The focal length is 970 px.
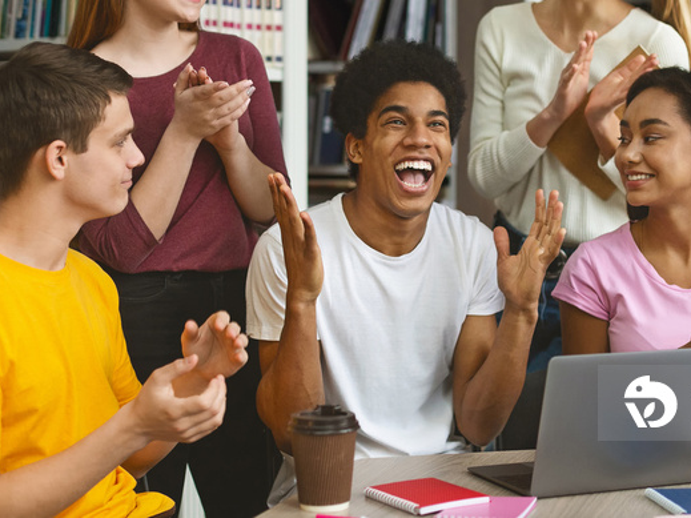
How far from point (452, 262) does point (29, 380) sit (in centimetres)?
83

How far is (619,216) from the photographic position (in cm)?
222

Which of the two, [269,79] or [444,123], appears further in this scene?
[269,79]

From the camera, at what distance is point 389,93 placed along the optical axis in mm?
1880

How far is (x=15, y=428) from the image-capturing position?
1.37 meters

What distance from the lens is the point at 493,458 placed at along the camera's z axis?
4.85 ft

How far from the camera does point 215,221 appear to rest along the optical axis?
199 cm

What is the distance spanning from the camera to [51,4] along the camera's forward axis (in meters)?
2.74

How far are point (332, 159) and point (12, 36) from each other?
1296mm

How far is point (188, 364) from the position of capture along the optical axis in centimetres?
119

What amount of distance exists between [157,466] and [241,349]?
2.78 feet

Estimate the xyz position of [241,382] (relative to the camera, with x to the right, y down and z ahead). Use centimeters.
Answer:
(-22, 26, 205)

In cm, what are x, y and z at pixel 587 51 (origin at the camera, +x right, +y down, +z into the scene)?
(53, -45, 208)

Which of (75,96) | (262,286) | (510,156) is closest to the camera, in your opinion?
(75,96)

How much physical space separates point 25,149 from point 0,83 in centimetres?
11

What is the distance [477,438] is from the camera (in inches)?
68.8

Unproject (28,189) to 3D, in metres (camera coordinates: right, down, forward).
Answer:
(-0.46, -0.10, 1.42)

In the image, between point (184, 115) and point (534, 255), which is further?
point (184, 115)

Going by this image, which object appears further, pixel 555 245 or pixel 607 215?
pixel 607 215

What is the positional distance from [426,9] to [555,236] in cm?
238

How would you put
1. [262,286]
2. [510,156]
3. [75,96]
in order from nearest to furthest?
[75,96] → [262,286] → [510,156]

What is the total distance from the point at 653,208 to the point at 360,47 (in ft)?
6.18

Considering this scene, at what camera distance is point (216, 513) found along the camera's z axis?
2.10 meters
